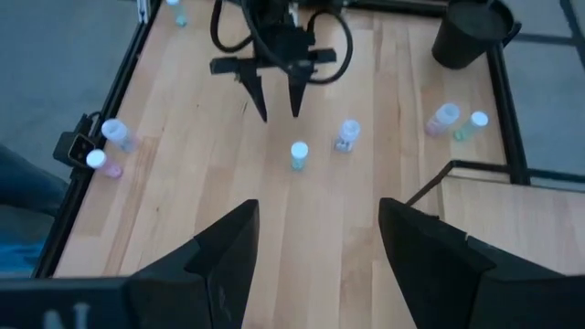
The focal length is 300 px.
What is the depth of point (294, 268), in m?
0.447
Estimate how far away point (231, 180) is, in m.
0.498
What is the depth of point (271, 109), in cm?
55.6
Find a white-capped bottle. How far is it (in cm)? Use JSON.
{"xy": [98, 161], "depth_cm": 43.9}
